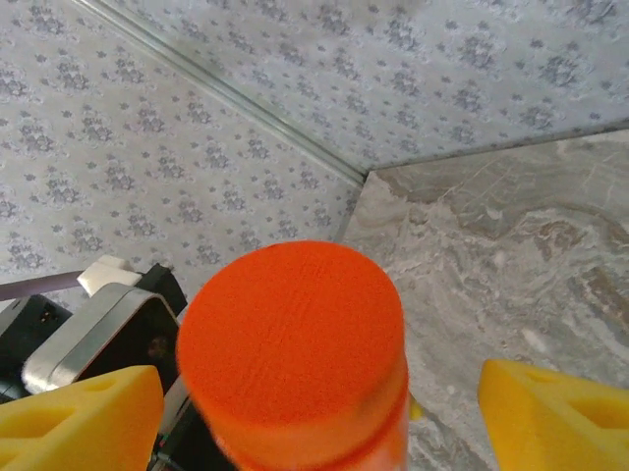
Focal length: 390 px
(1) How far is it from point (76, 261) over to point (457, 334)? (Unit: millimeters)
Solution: 599 millimeters
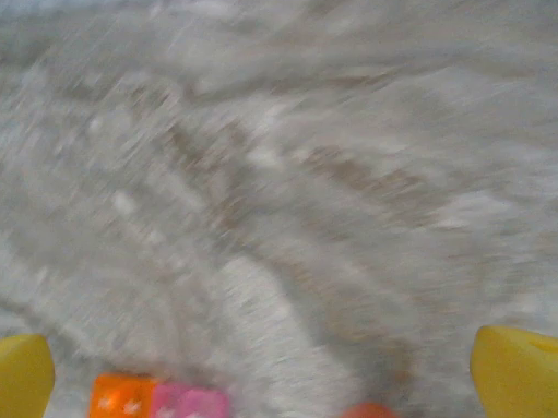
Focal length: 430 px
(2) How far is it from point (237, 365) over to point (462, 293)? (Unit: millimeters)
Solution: 178 millimeters
